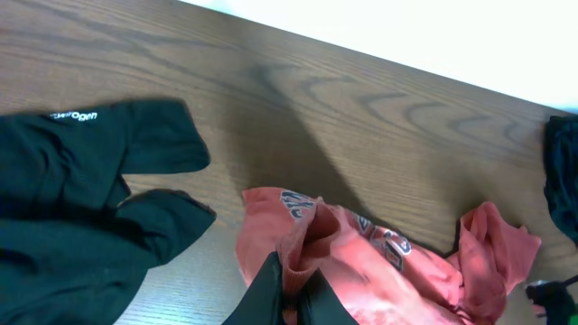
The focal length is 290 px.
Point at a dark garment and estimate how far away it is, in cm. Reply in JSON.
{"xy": [561, 134], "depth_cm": 60.0}
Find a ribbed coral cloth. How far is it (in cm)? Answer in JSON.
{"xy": [320, 234], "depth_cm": 10.3}
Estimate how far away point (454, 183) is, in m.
0.55
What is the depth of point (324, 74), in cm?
52.8
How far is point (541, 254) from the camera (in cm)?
56.3
